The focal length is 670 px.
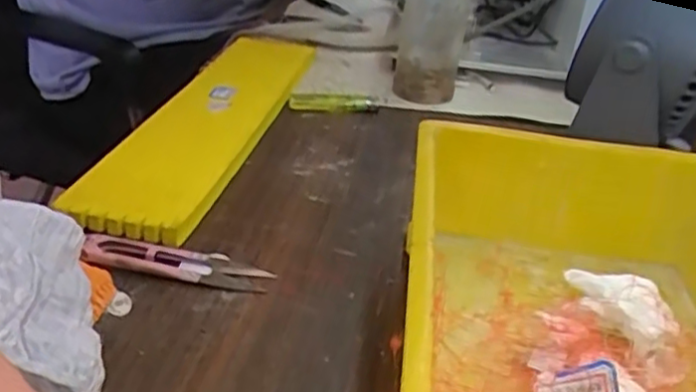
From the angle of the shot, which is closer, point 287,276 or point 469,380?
point 469,380

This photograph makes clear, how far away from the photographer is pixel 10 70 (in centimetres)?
94.7

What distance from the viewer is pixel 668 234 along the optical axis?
38.9 centimetres

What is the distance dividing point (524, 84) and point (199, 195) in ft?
1.297

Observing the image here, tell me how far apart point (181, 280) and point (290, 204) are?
101mm

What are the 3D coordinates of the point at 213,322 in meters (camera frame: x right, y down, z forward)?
(-0.067, 0.063, 0.332)

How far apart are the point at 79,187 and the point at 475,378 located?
10.62 inches

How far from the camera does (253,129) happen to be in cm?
47.4

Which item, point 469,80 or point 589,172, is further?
point 469,80

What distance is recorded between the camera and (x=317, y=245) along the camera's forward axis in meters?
0.401

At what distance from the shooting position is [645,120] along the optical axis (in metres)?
0.562

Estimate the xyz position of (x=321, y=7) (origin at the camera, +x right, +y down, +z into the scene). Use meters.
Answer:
(-0.032, -0.227, 0.804)

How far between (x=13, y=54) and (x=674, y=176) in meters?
0.886

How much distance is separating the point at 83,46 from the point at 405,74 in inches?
16.62

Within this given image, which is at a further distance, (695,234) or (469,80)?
(469,80)

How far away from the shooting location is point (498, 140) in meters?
0.385

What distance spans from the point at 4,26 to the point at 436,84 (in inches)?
25.82

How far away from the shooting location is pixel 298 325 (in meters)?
0.339

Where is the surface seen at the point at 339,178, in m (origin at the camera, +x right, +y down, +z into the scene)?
(-0.006, -0.012, 0.477)

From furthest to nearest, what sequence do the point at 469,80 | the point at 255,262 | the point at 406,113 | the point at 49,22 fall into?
the point at 49,22 → the point at 469,80 → the point at 406,113 → the point at 255,262

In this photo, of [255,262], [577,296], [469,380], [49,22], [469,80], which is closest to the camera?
[469,380]

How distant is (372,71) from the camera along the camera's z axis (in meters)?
0.640

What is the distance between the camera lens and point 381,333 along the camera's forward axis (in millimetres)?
335
